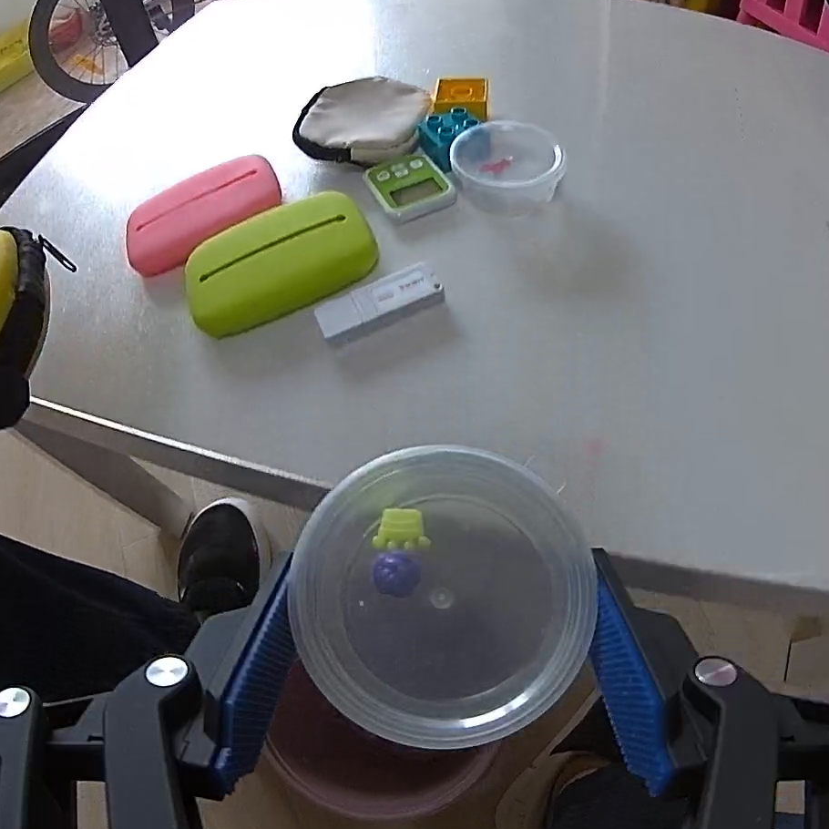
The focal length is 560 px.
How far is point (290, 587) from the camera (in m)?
0.115
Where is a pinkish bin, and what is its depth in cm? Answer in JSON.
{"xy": [363, 783], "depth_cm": 42.7}
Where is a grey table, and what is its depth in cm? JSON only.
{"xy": [709, 383], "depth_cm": 22.1}
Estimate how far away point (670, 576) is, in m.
0.196
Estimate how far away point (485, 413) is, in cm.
22.4
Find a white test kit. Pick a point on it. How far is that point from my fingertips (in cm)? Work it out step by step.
Where the fingertips would meet: pixel (441, 580), depth ≈ 12.9 cm
White test kit: pixel (382, 301), depth ≈ 24.3 cm
Forward = object depth - fingertip depth = 24.3 - 12.9 = 11.4 cm
Right of the fingertips ≈ -2.5 cm
Down from the fingertips ≈ -9.2 cm
Total distance = √(forward² + right² + down²) = √(11.4² + (-2.5)² + (-9.2)²) = 14.9 cm
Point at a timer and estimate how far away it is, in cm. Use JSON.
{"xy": [409, 187], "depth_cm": 28.0}
